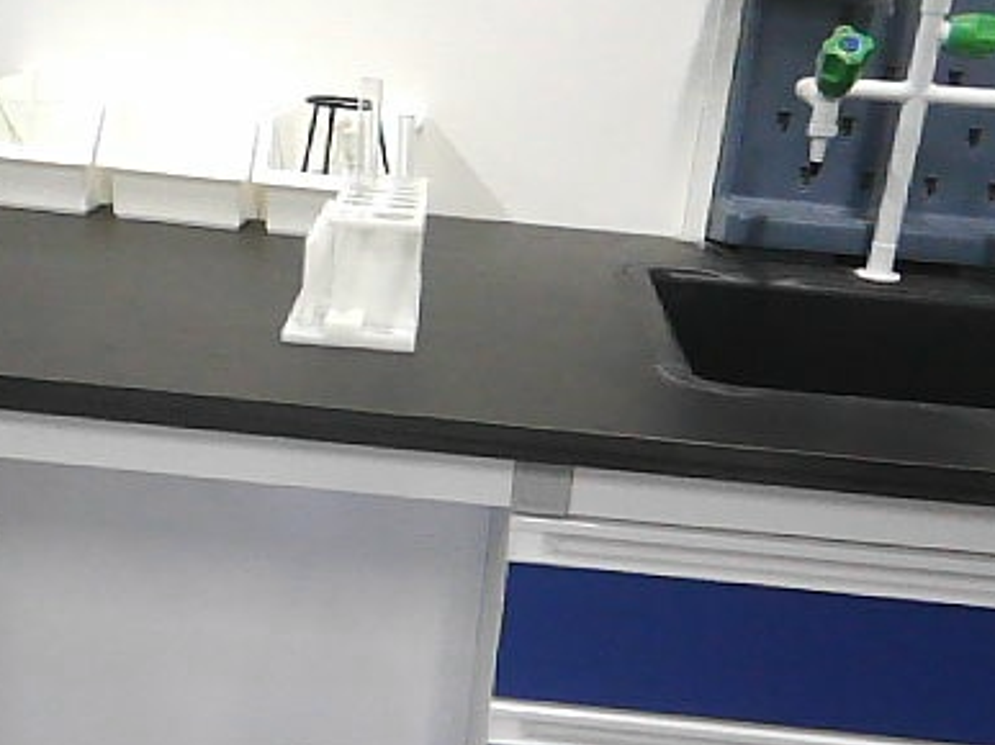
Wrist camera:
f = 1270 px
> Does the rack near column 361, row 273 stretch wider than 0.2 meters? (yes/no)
No.
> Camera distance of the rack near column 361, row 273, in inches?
About 37.7 inches.
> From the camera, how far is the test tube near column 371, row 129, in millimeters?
About 1368 millimeters.
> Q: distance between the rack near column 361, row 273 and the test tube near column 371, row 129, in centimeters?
About 47.2 centimeters.
